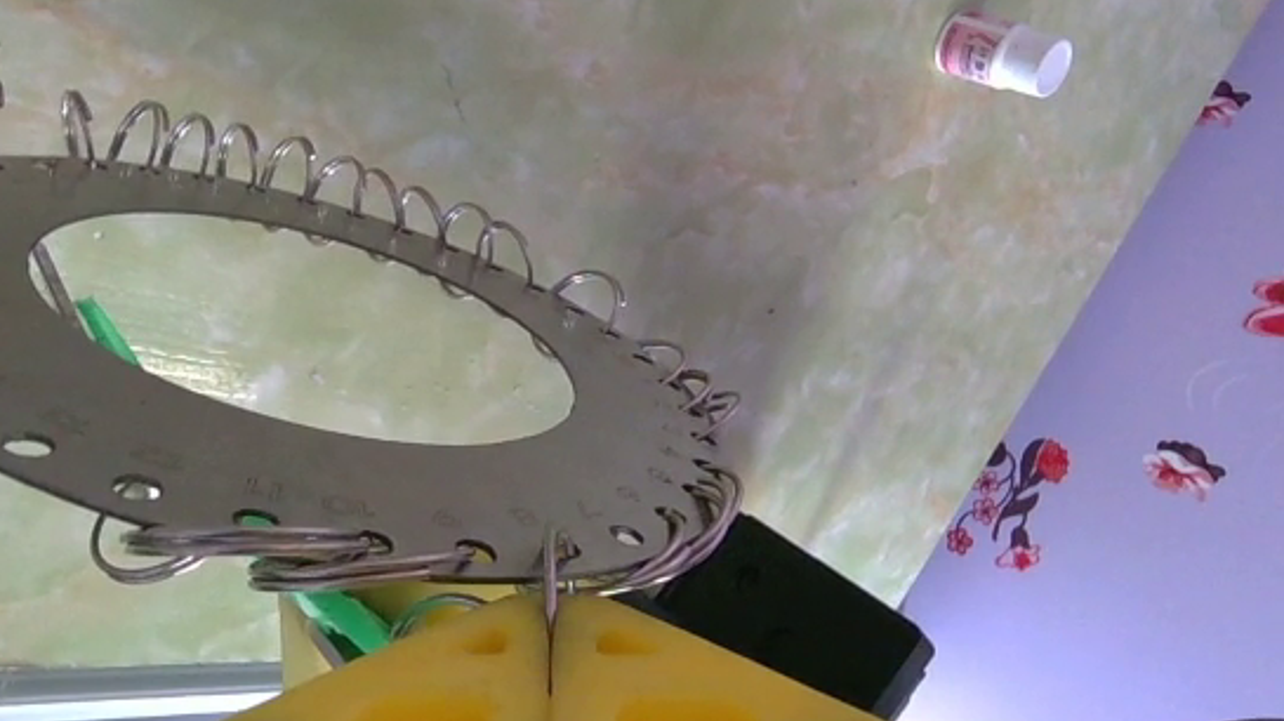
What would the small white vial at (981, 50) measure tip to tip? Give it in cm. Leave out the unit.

5.6

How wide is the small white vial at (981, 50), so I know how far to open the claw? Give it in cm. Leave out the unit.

2.9

